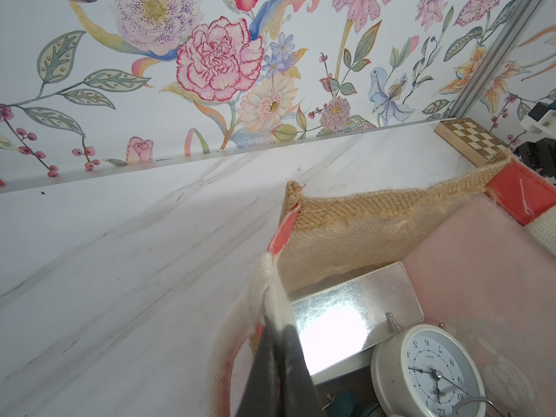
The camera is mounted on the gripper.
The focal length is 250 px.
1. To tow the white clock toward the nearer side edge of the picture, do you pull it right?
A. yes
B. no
A
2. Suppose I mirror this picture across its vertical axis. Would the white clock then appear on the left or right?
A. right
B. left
B
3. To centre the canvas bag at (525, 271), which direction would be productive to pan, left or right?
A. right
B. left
A
